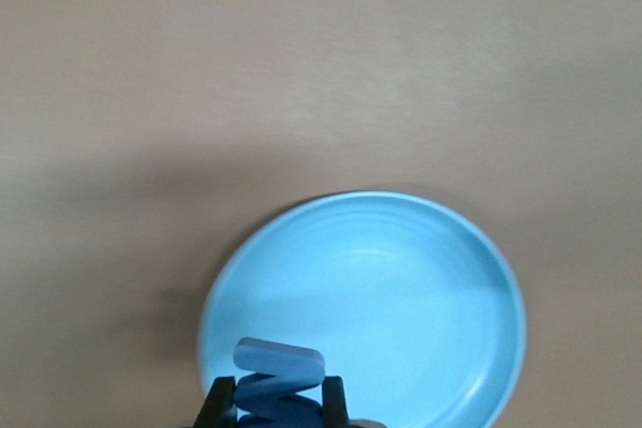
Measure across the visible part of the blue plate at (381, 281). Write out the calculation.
Physical size ≈ 19.1 cm
Edges: (224, 267), (522, 355)
Size in pixels = √((522 − 224)² + (355 − 267)²) = 311 px
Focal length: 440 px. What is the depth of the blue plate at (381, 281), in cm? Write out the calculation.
Depth = focal length × physical size / size in pixels = 440 × 19.1 / 311 = 27.0 cm
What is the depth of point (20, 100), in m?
0.25
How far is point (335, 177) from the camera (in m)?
0.27
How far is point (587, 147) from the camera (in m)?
0.27
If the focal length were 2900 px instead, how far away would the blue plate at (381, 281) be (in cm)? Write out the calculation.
Depth = focal length × physical size / size in pixels = 2900 × 19.1 / 311 = 178.1 cm
